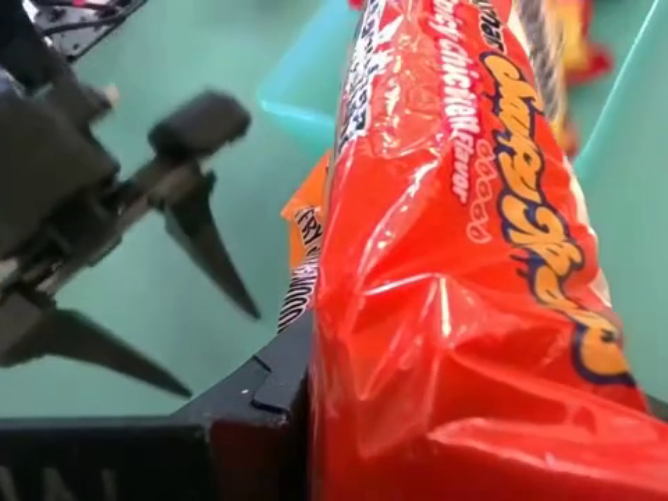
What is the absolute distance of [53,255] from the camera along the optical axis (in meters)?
0.199

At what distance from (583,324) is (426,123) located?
0.041 metres

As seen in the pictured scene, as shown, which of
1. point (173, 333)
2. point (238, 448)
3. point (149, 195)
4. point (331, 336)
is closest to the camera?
point (238, 448)

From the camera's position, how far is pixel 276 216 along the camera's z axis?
0.301 m

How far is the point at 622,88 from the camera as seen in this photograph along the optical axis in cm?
23.8

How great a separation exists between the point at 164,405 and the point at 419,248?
9.54 inches

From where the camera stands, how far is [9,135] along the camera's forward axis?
17.0 centimetres

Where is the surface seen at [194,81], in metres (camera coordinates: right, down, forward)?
(-0.129, -0.158, 0.430)

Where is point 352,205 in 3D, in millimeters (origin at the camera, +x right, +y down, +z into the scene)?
(3, -7, 72)

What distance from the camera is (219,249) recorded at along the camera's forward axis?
232 mm

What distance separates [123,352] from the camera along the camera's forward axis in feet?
0.686

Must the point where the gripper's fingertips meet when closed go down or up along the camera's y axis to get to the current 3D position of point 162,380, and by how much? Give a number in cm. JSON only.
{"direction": "down", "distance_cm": 4.2}

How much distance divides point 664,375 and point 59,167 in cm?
25.2

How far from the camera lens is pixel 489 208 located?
6.9 cm

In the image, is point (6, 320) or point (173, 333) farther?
point (173, 333)

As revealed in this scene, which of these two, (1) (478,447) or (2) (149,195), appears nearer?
(1) (478,447)

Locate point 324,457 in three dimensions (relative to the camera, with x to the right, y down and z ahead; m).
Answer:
(-0.001, 0.027, 0.060)

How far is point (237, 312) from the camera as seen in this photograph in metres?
0.275

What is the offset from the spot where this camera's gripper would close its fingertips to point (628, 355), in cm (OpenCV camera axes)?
(10.7, 2.6, 7.4)

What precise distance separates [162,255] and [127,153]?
0.138m

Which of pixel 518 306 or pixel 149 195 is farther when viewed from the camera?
pixel 149 195

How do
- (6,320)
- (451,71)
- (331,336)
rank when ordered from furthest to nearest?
(6,320) → (451,71) → (331,336)

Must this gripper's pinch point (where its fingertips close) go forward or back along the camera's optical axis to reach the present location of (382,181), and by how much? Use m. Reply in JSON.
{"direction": "back", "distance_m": 0.036}

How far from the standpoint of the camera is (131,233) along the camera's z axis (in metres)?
0.352

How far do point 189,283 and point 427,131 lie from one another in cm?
25.5

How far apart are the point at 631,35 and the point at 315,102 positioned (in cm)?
19.4

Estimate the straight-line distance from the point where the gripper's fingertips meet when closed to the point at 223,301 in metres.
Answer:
0.196
